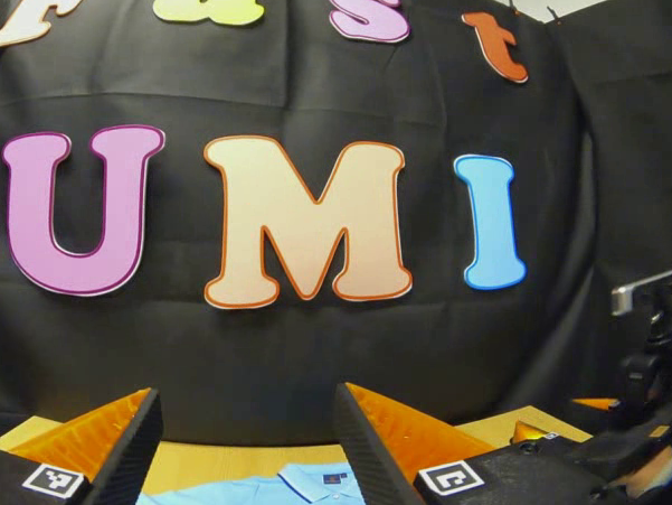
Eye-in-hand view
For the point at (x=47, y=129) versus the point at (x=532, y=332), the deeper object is the point at (x=532, y=332).
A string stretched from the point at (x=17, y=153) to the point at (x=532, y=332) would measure 105 centimeters.
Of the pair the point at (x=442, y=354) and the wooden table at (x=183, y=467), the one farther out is the point at (x=442, y=354).
